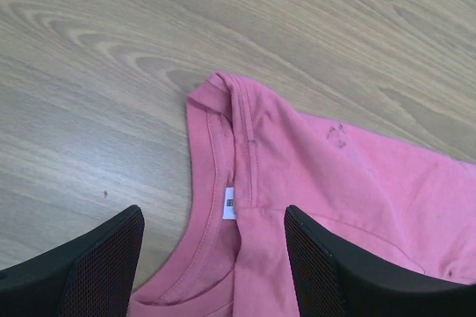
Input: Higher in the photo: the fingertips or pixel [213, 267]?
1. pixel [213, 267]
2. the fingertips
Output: 2
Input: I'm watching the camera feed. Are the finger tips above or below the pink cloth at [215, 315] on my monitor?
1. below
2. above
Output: 2
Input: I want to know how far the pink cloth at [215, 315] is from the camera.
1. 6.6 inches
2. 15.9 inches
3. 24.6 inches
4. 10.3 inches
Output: 4
